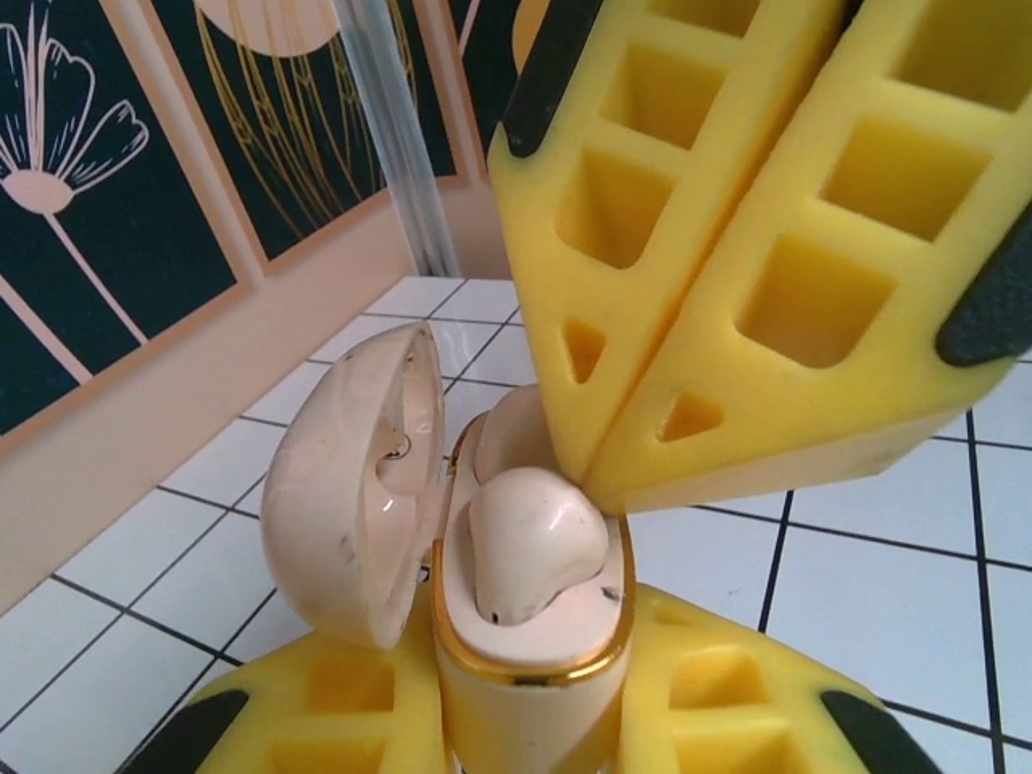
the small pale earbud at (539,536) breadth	1.4 cm
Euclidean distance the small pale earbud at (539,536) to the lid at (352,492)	1.8 cm
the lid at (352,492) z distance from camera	5.9 cm
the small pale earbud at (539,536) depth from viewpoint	6.2 cm
